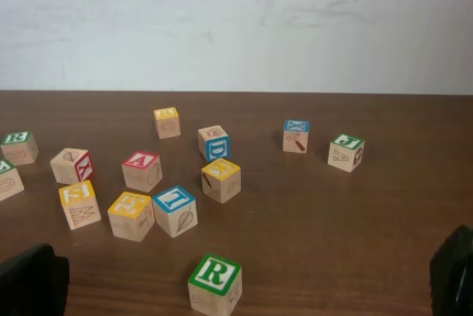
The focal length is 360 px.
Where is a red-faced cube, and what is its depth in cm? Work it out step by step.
Pixel: (141, 165)
Opposite edges: (123, 171), (161, 171)
Span in the image = 161 - 123 = 38 px
Actual span: about 4.1 cm
Distance = focal length * actual span / span in the image = 360 * 4.1 / 38 = 38.8 cm
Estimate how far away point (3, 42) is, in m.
0.63
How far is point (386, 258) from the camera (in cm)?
30.7
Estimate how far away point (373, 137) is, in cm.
48.6
